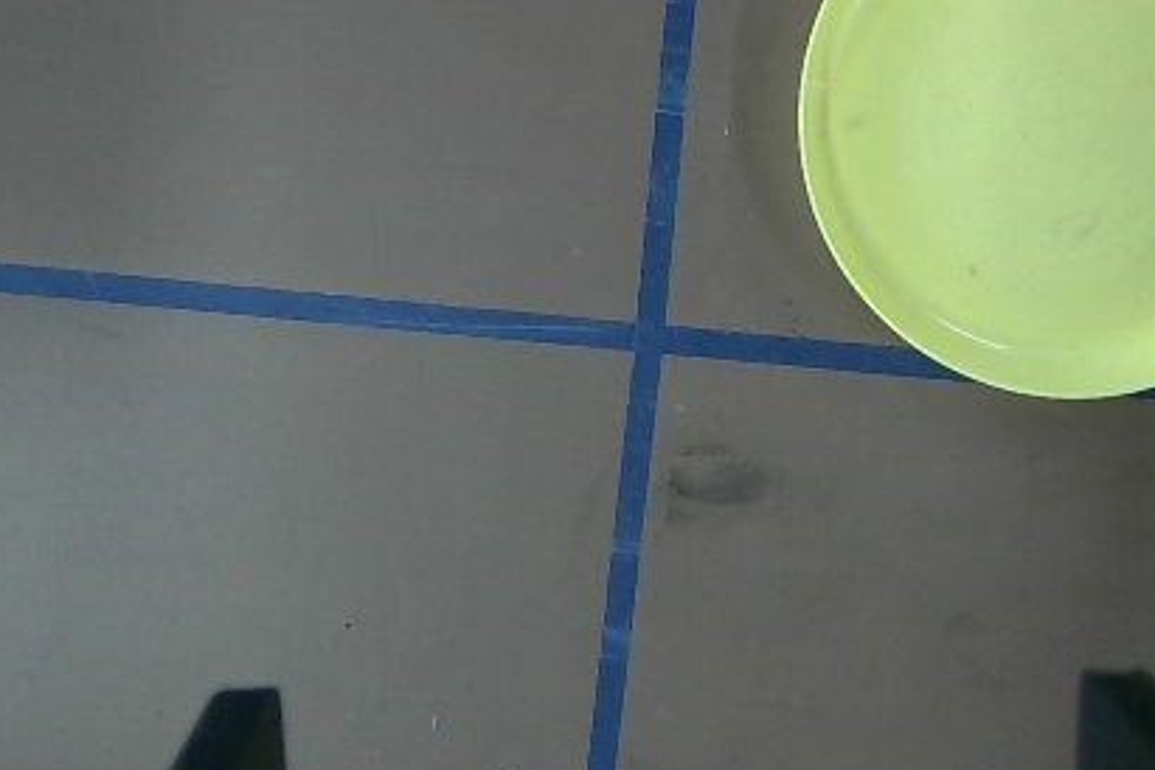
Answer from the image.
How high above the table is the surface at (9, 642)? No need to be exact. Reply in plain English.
Its height is 0 centimetres.

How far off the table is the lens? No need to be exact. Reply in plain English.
The camera is at 44 centimetres.

